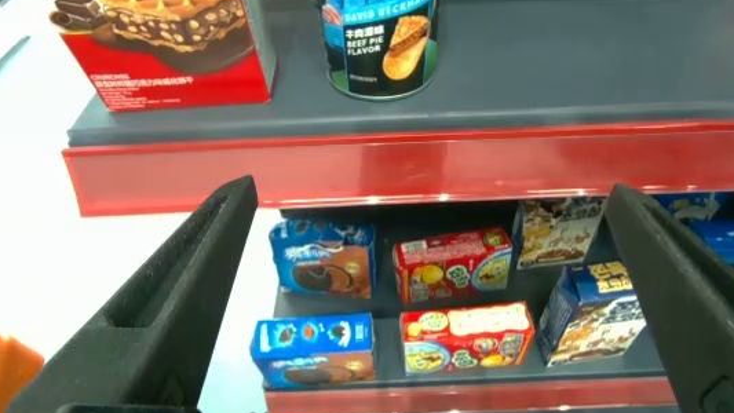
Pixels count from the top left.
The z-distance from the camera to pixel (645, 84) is 24.5 centimeters.
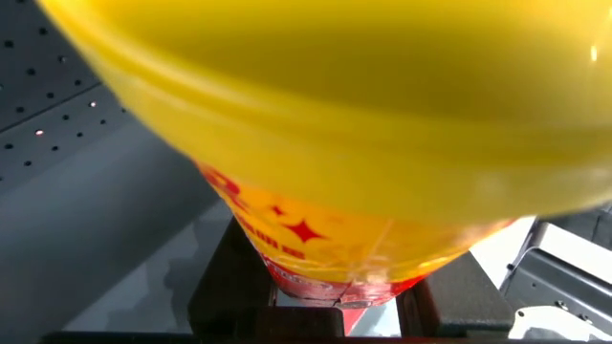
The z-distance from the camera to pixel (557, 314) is 34.4 centimeters.
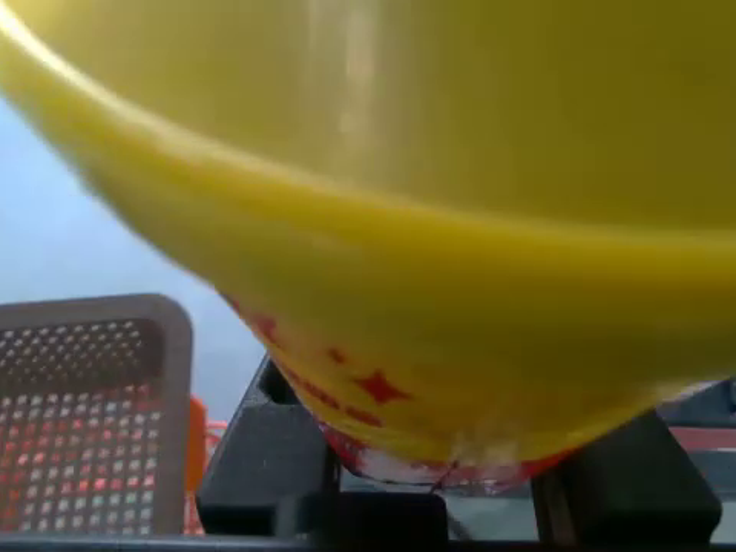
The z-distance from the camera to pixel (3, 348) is 33.9 centimeters.
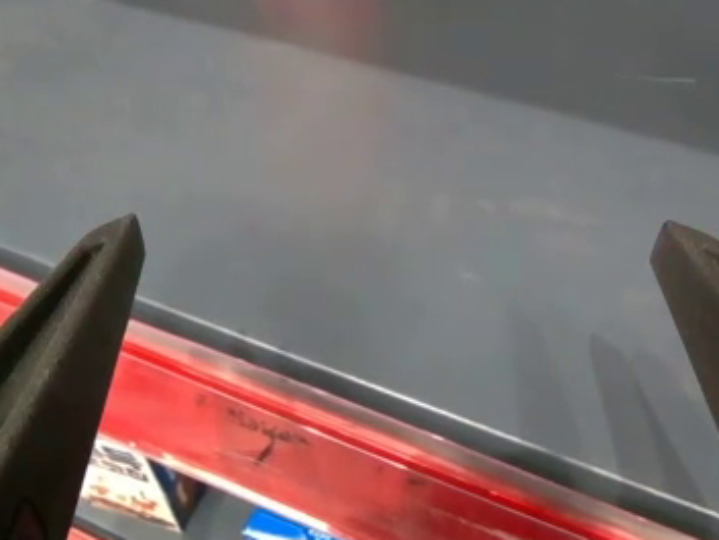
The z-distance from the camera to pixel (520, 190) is 24.6 centimeters.
